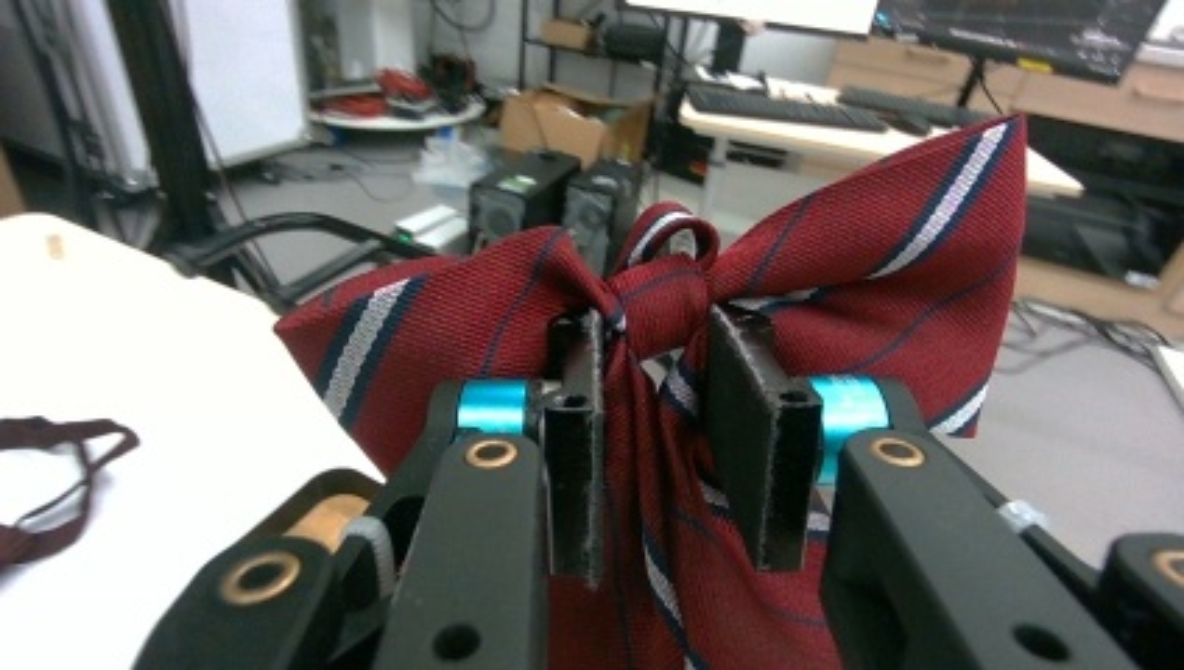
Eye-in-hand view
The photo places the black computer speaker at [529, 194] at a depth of 1.547 meters.
